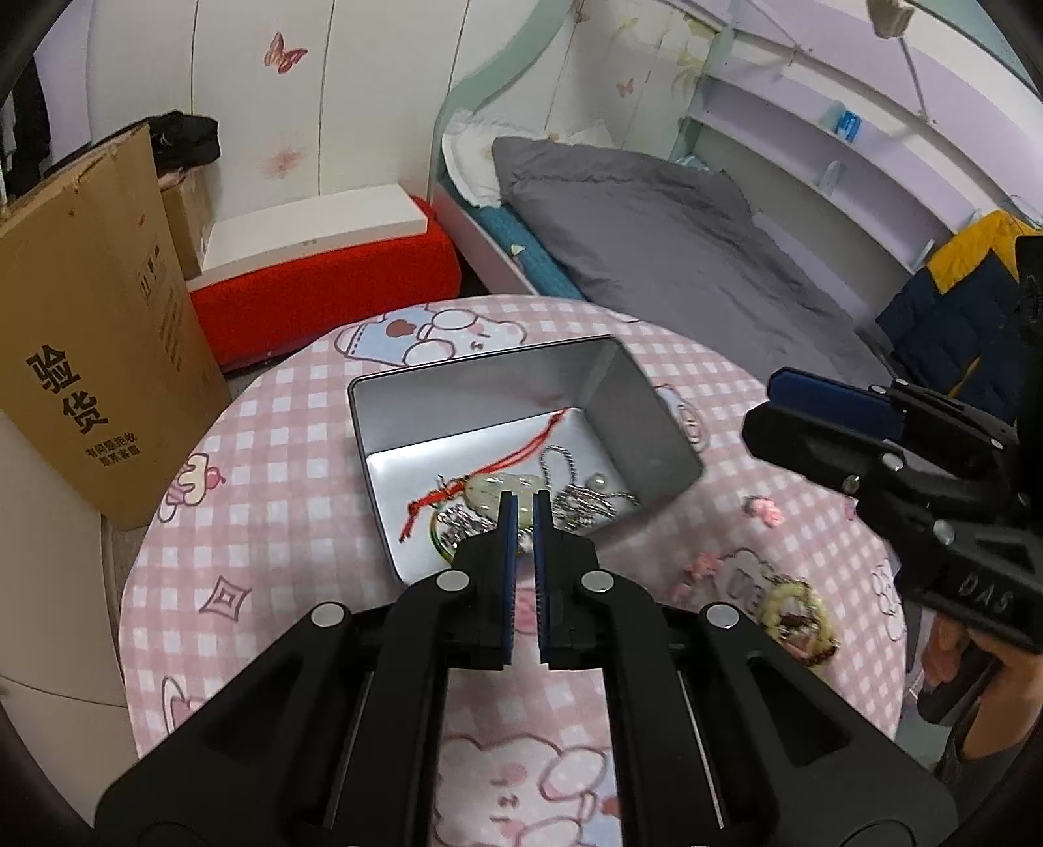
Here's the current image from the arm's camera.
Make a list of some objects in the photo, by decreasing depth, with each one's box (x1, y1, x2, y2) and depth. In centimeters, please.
white pillow: [442, 109, 615, 207]; 105.6 cm
gray blanket: [493, 137, 890, 387]; 93.2 cm
red stool: [191, 198, 461, 371]; 86.6 cm
white box: [188, 184, 428, 291]; 83.2 cm
pink hair tie: [743, 496, 784, 529]; 24.4 cm
pink hair tie: [685, 553, 721, 581]; 21.2 cm
gray metal box: [348, 336, 703, 584]; 21.0 cm
red string bracelet: [399, 409, 567, 543]; 21.0 cm
pink hair tie: [671, 582, 694, 605]; 19.8 cm
yellow beaded bracelet: [759, 577, 840, 668]; 19.2 cm

